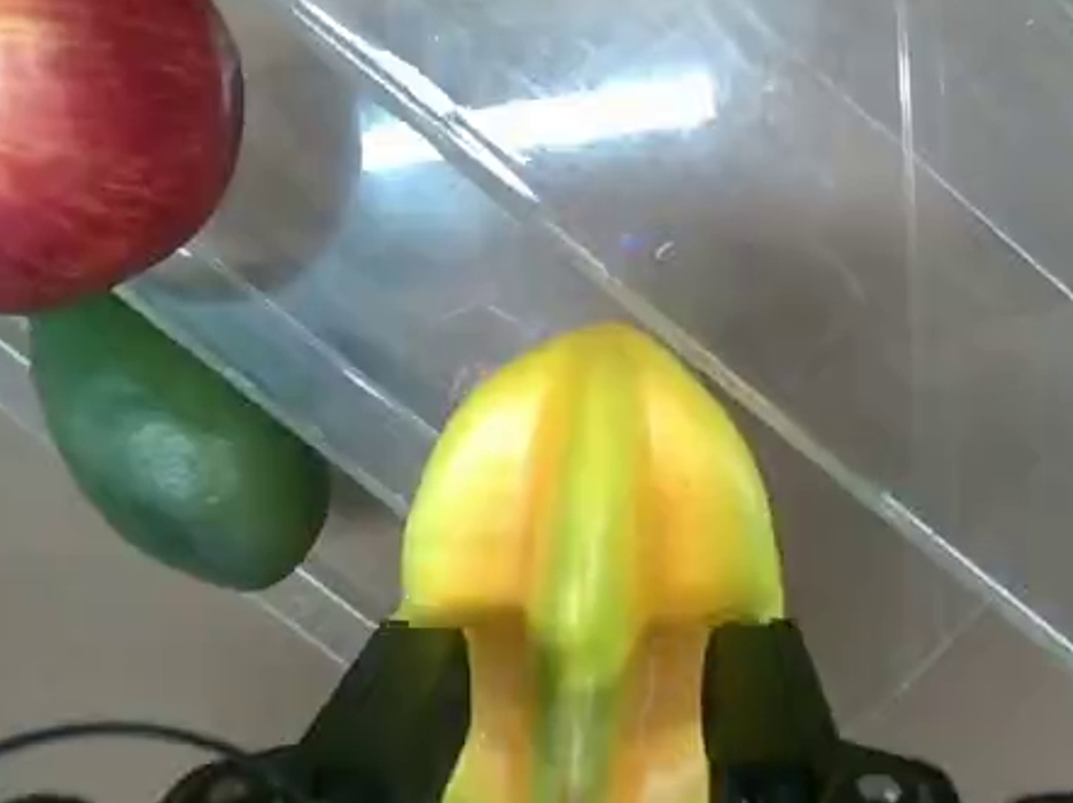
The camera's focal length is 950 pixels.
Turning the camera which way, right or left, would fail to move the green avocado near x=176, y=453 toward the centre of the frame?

Right

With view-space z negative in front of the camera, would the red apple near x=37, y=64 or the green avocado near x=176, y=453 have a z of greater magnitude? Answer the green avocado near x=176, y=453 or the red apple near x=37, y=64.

The green avocado

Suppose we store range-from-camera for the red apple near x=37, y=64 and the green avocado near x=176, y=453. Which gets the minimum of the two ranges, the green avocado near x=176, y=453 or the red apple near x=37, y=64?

The red apple

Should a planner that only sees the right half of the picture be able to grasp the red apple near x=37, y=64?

No

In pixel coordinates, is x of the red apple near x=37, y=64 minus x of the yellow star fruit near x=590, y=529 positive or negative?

Negative

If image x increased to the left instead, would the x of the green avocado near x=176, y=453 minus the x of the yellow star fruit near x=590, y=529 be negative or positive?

Positive

